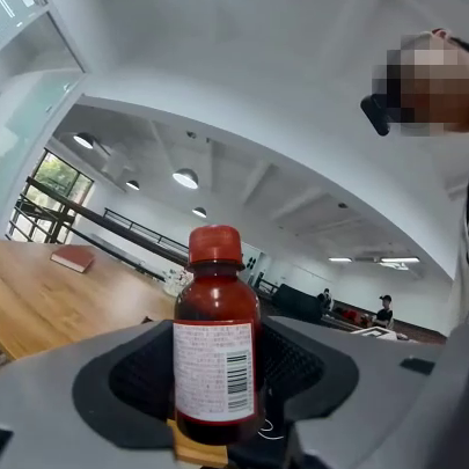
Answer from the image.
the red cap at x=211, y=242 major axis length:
2.8 cm
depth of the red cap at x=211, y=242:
9.2 cm
